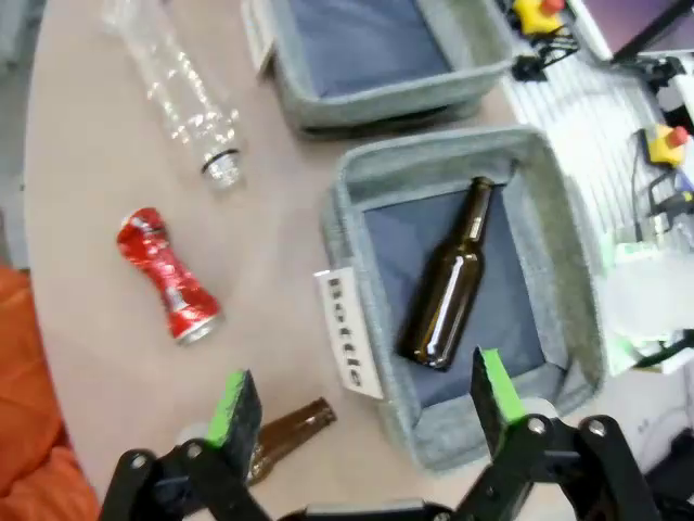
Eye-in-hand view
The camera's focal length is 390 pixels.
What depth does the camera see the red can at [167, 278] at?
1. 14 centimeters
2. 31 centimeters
2. 31 centimeters
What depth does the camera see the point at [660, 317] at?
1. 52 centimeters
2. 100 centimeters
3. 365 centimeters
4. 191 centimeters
1. 52 centimeters
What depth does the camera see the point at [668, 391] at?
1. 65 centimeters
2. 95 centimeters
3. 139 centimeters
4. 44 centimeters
1. 65 centimeters
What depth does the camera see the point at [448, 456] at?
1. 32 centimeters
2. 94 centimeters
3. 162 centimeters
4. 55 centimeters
1. 32 centimeters
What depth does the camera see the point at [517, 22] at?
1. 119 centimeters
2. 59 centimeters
2. 59 centimeters
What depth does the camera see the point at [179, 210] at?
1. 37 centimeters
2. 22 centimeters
1. 37 centimeters
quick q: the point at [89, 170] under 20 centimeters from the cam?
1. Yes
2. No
2. No
